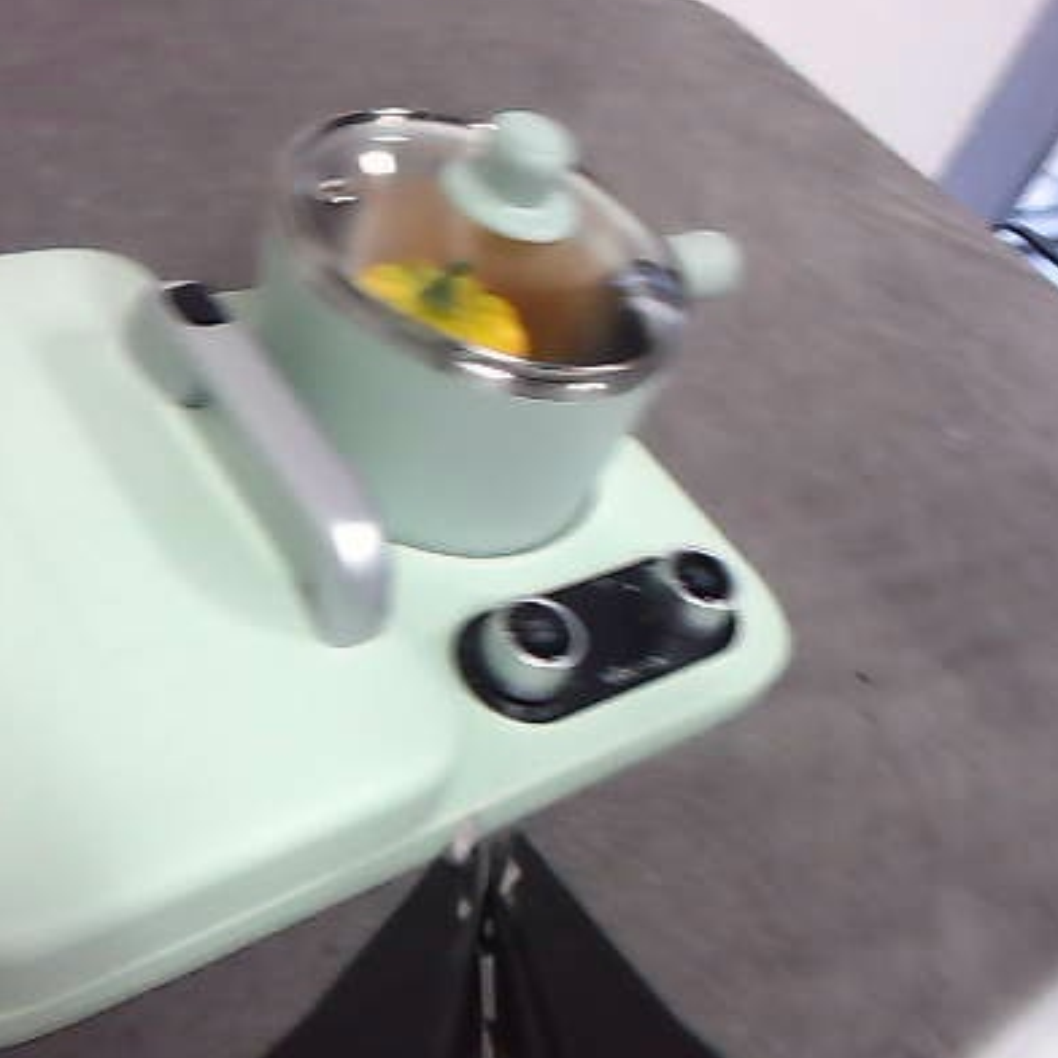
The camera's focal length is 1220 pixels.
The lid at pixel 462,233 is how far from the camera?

Depth: 441 millimetres.

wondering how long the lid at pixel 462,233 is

I'd put the lid at pixel 462,233 at 151 millimetres.

